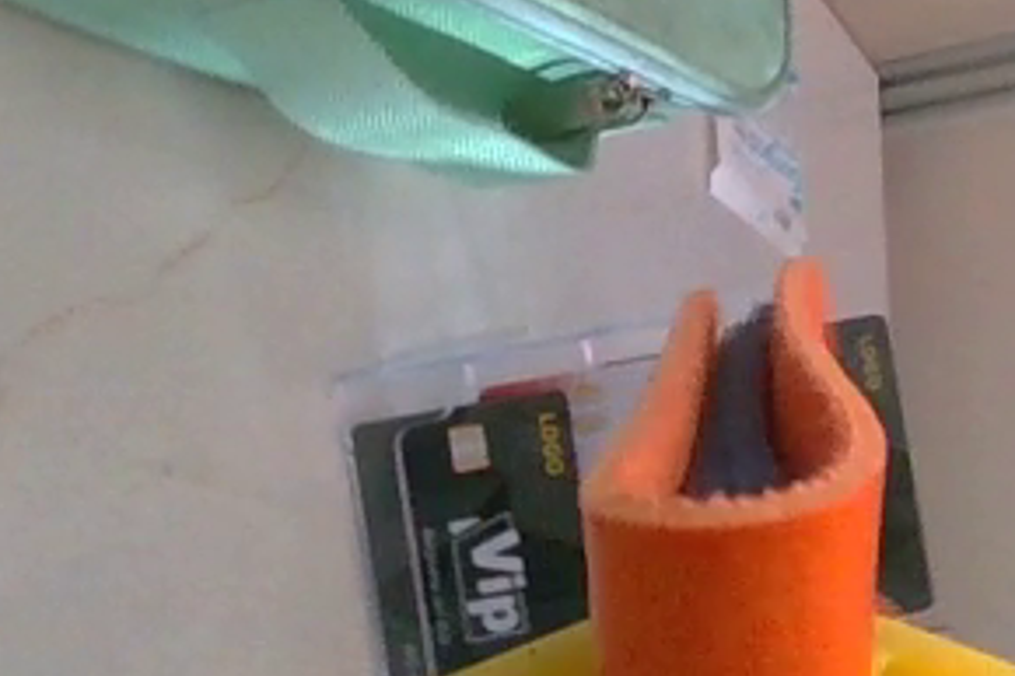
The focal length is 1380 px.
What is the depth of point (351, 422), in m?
0.340
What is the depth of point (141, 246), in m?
0.292
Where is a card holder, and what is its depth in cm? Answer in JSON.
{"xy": [736, 628], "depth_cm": 5.6}
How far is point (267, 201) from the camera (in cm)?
33.1
